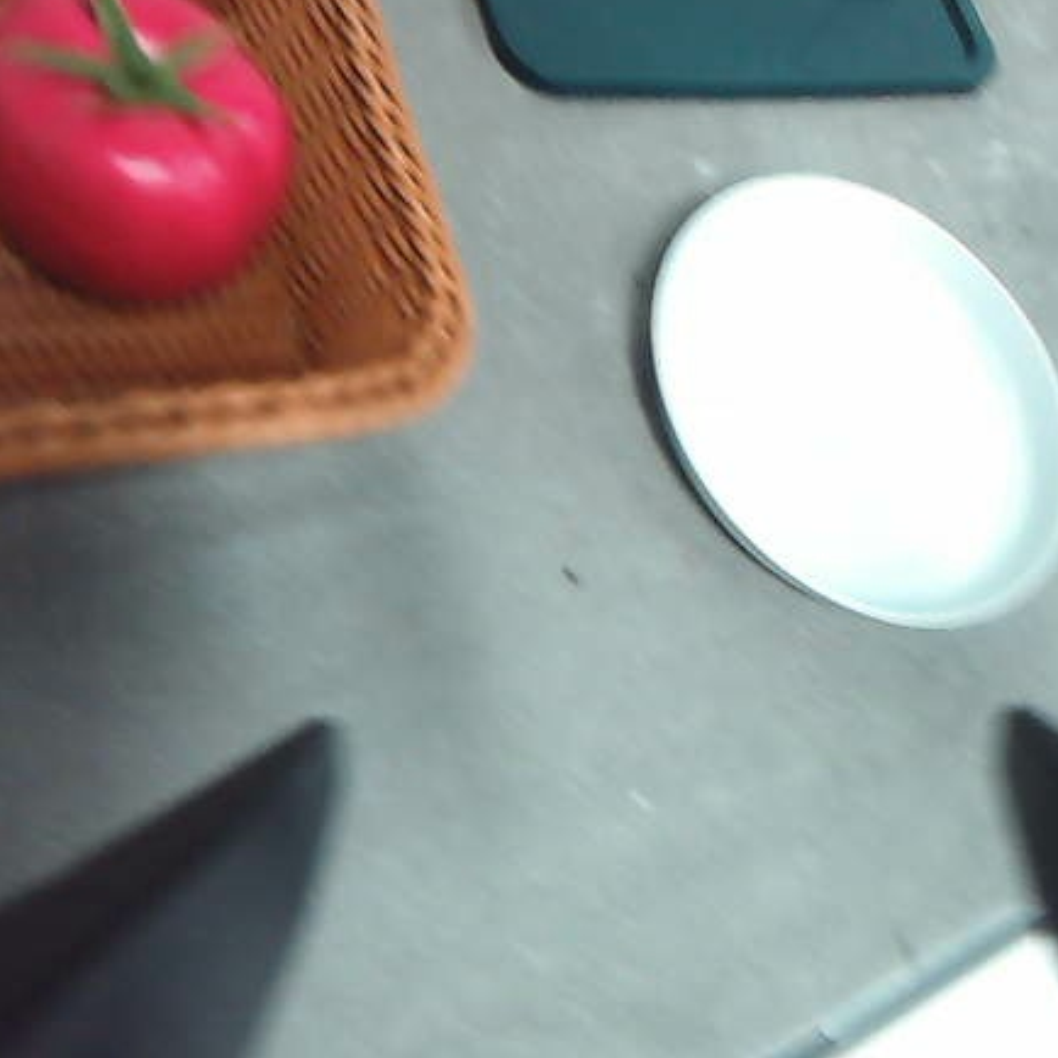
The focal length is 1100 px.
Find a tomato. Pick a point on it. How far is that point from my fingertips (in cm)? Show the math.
Where the fingertips would meet: at (682, 742), depth ≈ 12.3 cm
Tomato: at (123, 130), depth ≈ 27.0 cm
Ahead = object depth − fingertip depth = 27.0 − 12.3 = 14.7 cm
Right of the fingertips ≈ -13.4 cm
Down from the fingertips ≈ -11.4 cm
Distance = √(ahead² + right² + down²) = √(14.7² + (-13.4)² + (-11.4)²) = 22.9 cm
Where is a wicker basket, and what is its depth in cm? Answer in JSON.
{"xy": [401, 257], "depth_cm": 31.3}
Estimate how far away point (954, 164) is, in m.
0.525
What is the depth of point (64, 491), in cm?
30.5
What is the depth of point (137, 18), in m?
0.283
